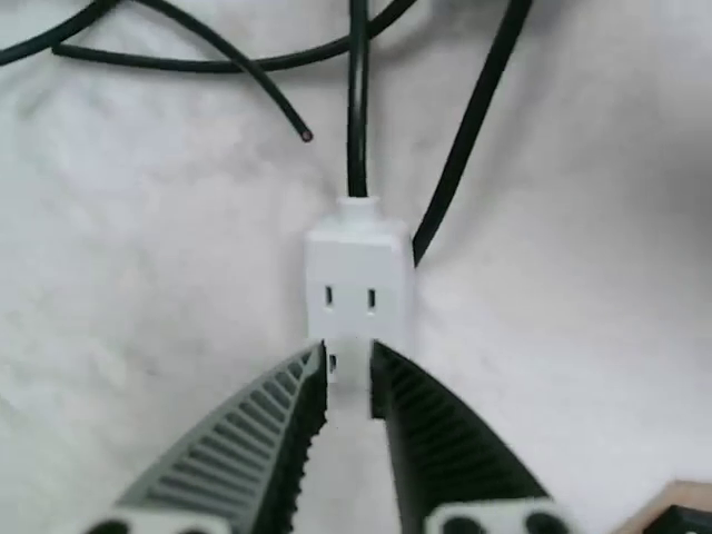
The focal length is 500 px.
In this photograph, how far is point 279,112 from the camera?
15.8 cm

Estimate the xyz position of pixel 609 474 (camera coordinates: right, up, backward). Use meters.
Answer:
(0.076, -0.063, -0.152)

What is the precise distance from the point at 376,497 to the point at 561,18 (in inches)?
6.22

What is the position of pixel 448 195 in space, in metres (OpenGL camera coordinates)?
(0.025, 0.019, -0.135)

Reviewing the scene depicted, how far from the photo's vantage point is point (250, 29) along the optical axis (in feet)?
0.512

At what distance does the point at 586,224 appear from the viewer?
14.3cm

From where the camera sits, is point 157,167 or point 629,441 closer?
point 629,441

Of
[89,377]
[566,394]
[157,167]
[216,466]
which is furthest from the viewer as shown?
[89,377]

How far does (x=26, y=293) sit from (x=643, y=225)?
0.215 m

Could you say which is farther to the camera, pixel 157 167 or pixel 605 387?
pixel 157 167

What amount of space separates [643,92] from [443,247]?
0.220 feet

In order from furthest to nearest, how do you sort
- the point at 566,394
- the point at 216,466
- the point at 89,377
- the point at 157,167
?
the point at 89,377
the point at 157,167
the point at 566,394
the point at 216,466

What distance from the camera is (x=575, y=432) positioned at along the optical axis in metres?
0.153

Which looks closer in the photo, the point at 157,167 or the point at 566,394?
the point at 566,394

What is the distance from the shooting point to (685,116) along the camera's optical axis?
0.435 feet

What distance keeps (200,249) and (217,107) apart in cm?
4.8

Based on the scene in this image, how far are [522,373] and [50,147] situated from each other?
0.587ft

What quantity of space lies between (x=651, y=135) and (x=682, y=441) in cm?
8.8

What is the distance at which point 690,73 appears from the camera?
13.1 centimetres

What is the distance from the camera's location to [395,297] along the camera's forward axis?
0.138 meters

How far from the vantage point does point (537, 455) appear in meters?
0.157

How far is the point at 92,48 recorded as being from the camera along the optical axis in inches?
6.68

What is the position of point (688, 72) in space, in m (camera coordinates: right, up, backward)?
(0.086, 0.051, -0.131)
